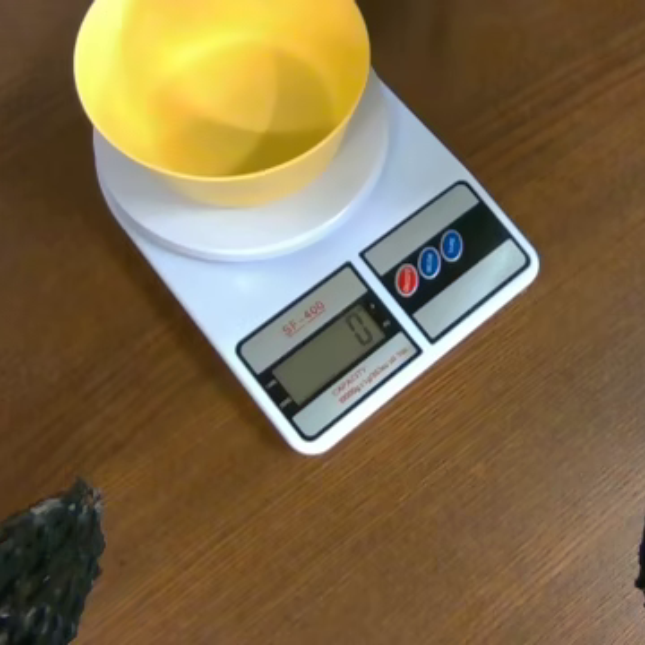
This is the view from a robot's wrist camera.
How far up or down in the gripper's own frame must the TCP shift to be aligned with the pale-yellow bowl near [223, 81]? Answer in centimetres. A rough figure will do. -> 5 up
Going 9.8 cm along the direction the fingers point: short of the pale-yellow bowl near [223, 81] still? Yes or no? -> Yes.
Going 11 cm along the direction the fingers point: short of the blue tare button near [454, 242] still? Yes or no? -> Yes.
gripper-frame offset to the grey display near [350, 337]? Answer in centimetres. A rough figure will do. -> 1 to the left, then 5 down, then 17 forward
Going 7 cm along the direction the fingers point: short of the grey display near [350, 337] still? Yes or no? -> Yes.
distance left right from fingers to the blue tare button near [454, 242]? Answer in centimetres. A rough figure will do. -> 4 to the right
